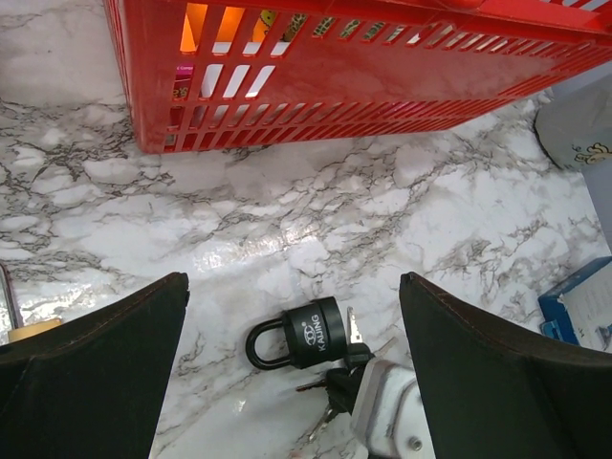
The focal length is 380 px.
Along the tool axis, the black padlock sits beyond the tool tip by 7 cm.
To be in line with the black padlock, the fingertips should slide 1 cm to the right.
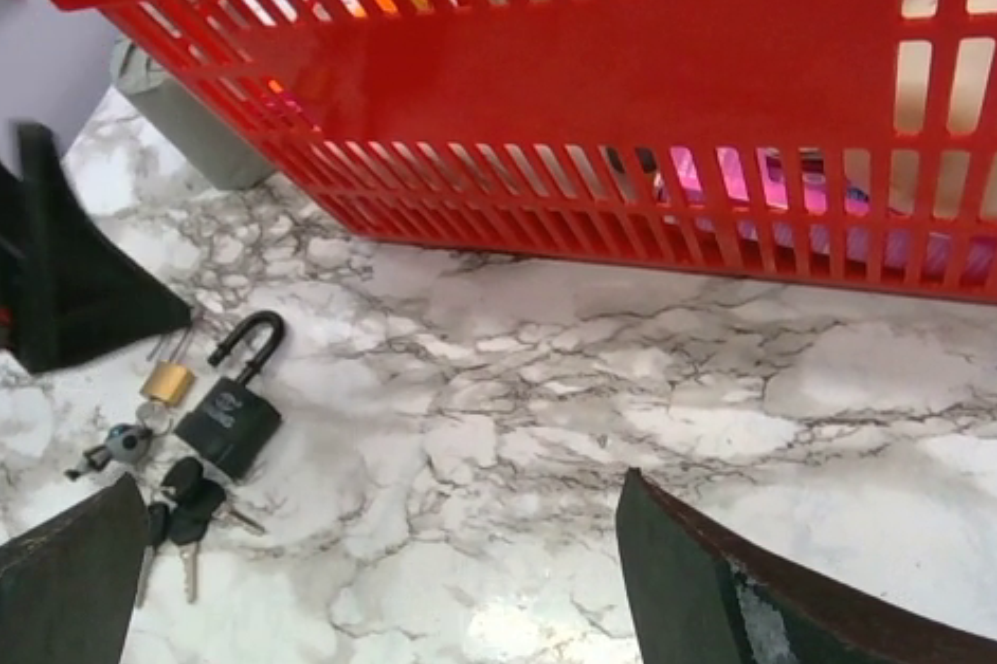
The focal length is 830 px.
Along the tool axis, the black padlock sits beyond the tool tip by 22 cm.
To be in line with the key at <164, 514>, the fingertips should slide 14 cm to the left.
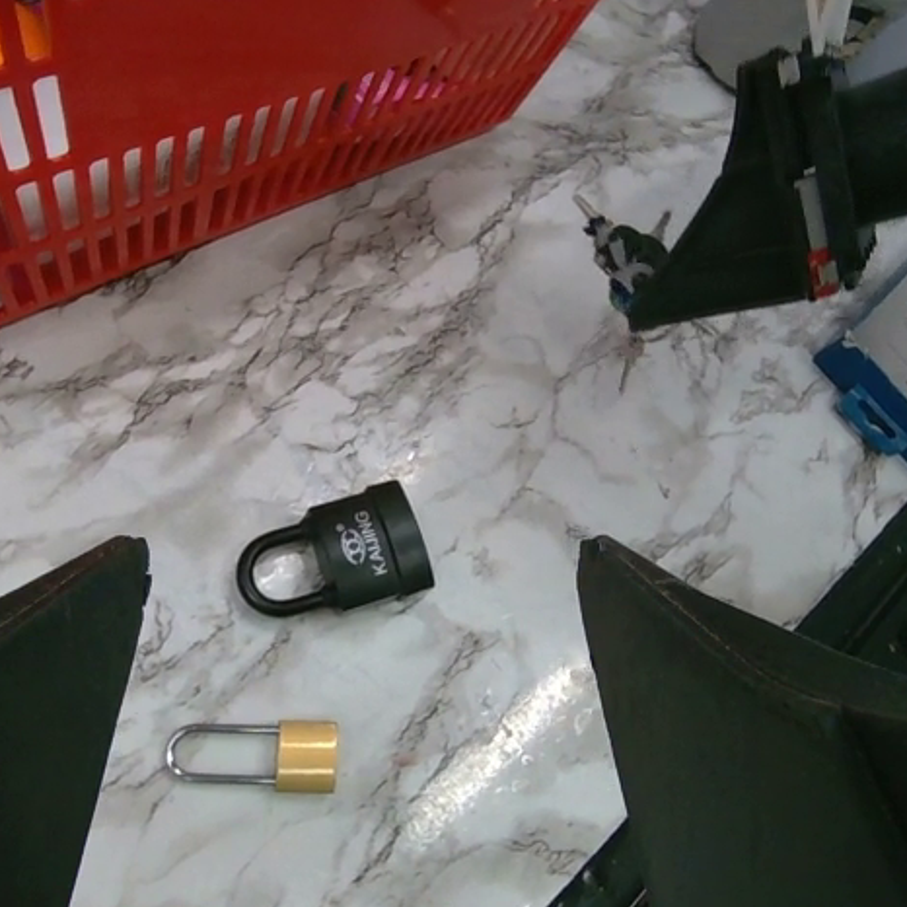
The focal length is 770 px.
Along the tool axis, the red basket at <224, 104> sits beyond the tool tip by 23 cm.
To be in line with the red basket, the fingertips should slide 6 cm to the left.
